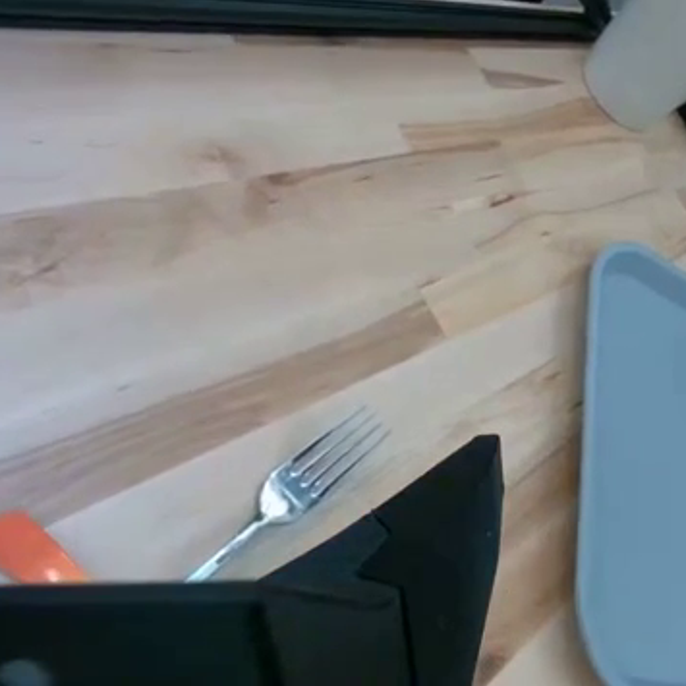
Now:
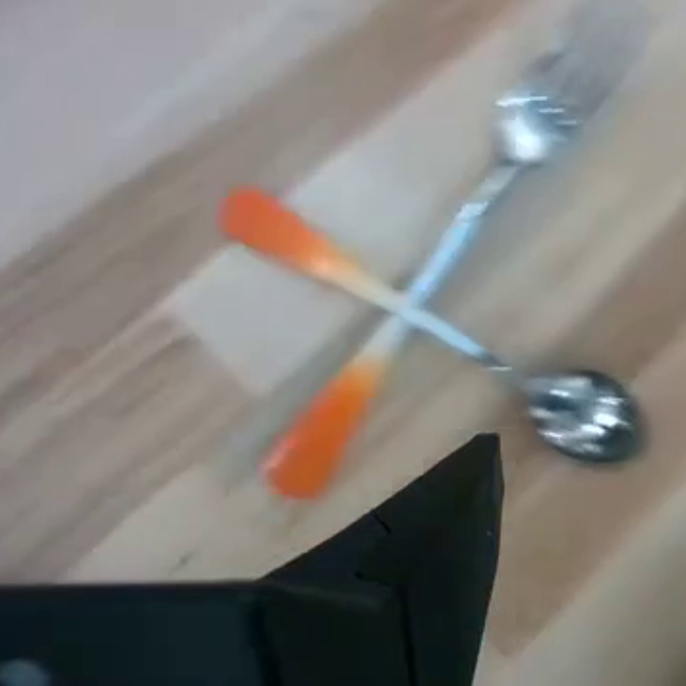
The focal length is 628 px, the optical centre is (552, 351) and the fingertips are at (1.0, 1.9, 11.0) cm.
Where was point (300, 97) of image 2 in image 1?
[94, 448]
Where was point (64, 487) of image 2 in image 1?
out of view
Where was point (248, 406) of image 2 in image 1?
out of view
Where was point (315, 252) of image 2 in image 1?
[57, 574]
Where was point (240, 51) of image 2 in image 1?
[55, 408]
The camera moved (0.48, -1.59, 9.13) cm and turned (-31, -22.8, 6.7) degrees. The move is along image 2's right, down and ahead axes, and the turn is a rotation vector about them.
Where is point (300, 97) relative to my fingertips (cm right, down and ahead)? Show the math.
In image 1: (94, 448)
Lens distortion: small
Corrected for the turn = (94, 448) rotated by (31, 22.8, -6.7) degrees = (388, 139)
Shift in x = 388 - 300 = 88 px
Pixels from centre = 388 - 552 = -164 px
Depth = (focal length * move right - pixels from centre * move ahead) / shift = (628 * 0.48 - (-164) * 9.13) / 88 = (301.44 - (-1497.32)) / 88 = 1798.76 / 88 = 20.4 cm
Right of the camera = (x - centre x) * depth / focal length = (300 - 552) * 20.4 / 628 = -8.2 cm
Down from the camera = (y - centre y) * depth / focal length = (97 - 351) * 20.4 / 628 = -8.3 cm
From the fingertips = (right, down, depth) - fingertips = (-8.2, -8.3, 20.4) - (1.0, 1.9, 11.0) = (-9.2, -10.2, 9.4) cm
Would closing now pinch that exact spot? no
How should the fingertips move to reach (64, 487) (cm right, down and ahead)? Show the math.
In image 1: out of view, so can't triangulate
Depth by eye: about 19.4 cm
Right of the camera: about -15.3 cm
Down from the camera: about 4.3 cm
From the fingertips = (right, down, depth) - fingertips = (-15.3, 4.3, 19.4) - (1.0, 1.9, 11.0) = (-16.3, 2.4, 8.4) cm
Would closing now pinch that exact spot? no
